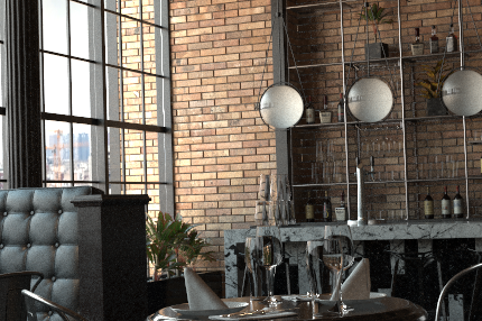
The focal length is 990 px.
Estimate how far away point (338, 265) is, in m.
2.851
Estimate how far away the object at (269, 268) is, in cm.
318.1
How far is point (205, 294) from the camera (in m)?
2.863
